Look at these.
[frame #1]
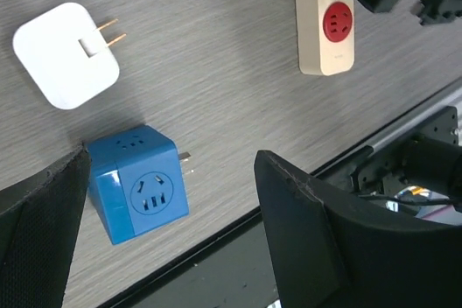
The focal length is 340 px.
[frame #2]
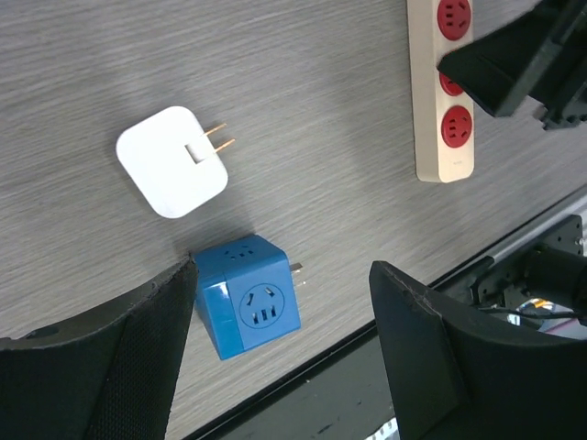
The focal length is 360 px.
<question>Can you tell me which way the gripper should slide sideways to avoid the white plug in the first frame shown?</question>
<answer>right</answer>
